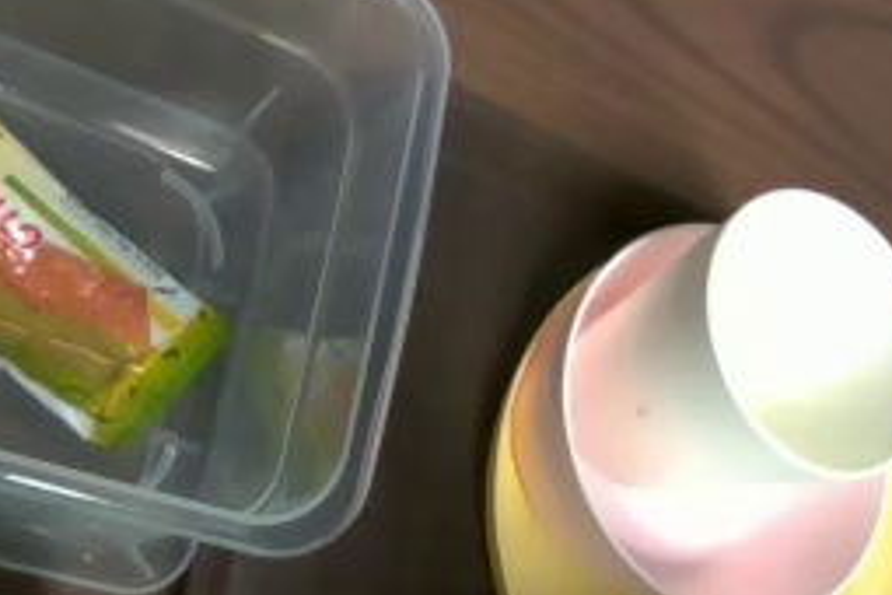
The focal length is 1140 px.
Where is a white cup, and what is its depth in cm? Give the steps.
Location: (757, 362)
Endpoints: (745, 205), (755, 482)
Size in pixels = √((755 − 745)² + (482 − 205)²) = 277 px
Physical size ≈ 7.1 cm
Depth = focal length × physical size ÷ size in pixels = 1140 × 7.1 ÷ 277 = 29.2 cm
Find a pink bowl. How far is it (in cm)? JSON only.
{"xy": [750, 551], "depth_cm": 35.8}
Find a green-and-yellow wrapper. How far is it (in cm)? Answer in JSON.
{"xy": [43, 288], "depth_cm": 29.8}
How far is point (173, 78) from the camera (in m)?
0.310
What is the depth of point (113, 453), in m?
0.306
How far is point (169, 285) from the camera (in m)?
0.311
